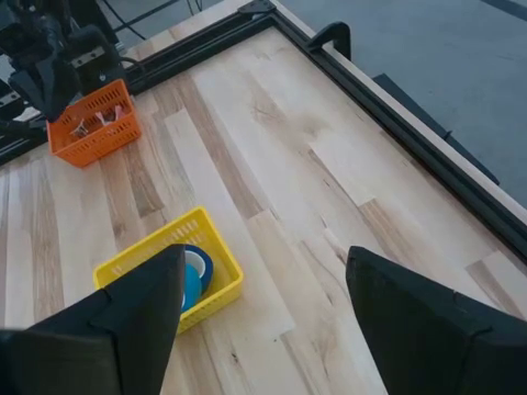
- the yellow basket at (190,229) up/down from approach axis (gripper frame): down: 13.4 cm
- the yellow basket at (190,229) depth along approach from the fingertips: 30.2 cm
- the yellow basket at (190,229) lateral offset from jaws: left: 6.3 cm
